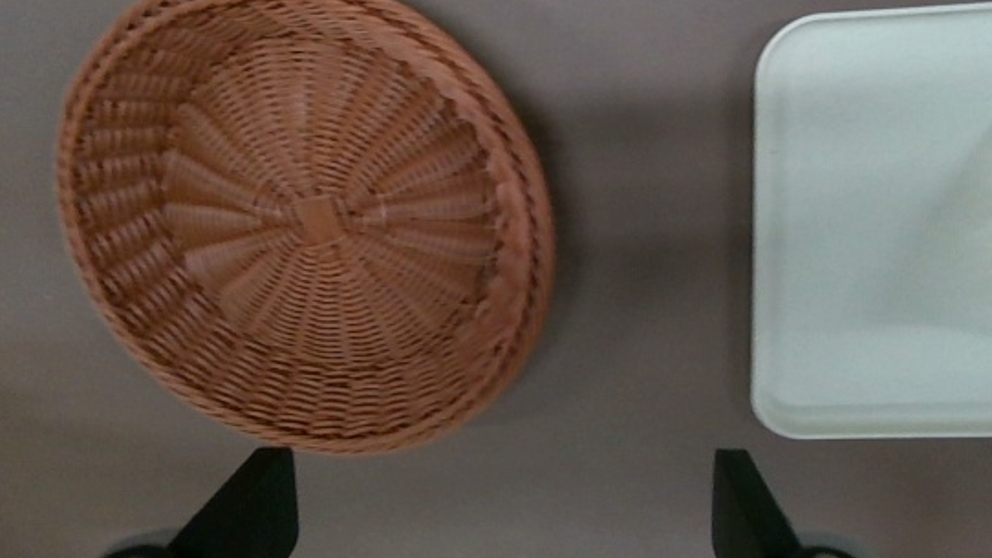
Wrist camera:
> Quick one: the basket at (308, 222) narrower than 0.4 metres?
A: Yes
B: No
A
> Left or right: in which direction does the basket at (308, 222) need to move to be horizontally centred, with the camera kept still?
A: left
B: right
B
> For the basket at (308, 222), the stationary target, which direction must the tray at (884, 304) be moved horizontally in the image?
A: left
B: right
A
